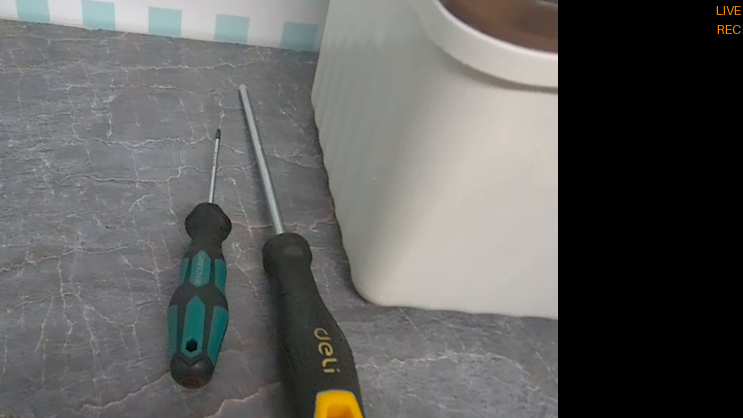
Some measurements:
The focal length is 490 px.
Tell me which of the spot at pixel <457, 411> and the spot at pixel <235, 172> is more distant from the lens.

spot at pixel <235, 172>

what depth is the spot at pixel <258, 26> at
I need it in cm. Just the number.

43.7

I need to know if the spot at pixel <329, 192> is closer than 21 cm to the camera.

nope

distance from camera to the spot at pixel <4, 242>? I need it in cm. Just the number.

22.5

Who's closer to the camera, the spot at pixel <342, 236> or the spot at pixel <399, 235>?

spot at pixel <399, 235>

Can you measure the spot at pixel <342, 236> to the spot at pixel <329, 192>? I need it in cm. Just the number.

4.6

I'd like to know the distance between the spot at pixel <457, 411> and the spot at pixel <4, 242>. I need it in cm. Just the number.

22.0

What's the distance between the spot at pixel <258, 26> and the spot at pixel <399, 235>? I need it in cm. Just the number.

28.8

